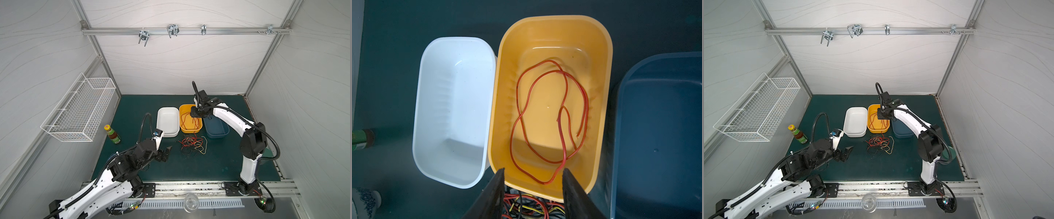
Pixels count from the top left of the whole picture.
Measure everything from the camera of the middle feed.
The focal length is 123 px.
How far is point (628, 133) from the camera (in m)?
0.20
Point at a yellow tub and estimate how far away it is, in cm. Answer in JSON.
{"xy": [550, 37], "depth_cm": 21.5}
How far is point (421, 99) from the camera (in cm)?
24.0
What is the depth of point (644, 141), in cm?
19.9
